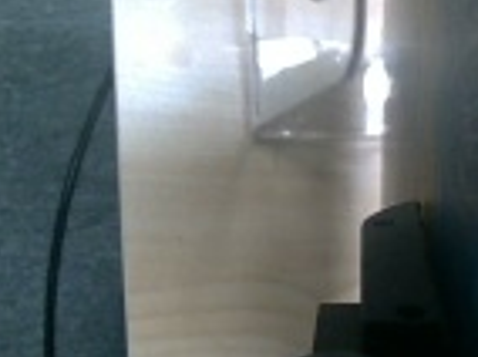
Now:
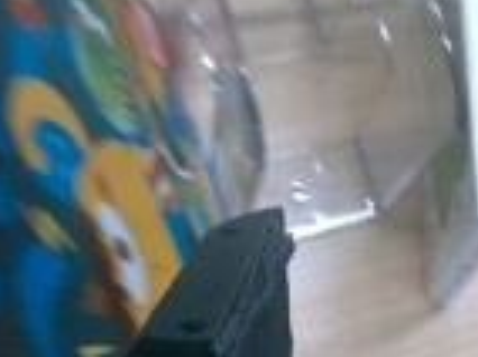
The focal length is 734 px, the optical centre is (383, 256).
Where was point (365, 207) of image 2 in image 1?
out of view
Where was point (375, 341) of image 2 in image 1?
out of view
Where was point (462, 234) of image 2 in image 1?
out of view
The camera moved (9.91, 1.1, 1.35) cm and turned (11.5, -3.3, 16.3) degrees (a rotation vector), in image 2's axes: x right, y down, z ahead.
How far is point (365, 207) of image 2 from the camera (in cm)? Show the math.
In image 1: out of view, so can't triangulate
Depth by eye ≈ 39.0 cm
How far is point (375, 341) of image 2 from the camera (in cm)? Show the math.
In image 1: out of view, so can't triangulate
Depth by eye ≈ 37.3 cm
